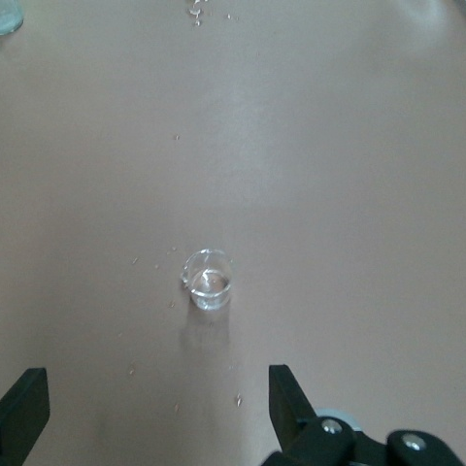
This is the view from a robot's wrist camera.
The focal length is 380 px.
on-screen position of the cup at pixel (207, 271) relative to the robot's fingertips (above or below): above
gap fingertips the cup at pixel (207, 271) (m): 0.270
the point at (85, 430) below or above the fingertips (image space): below
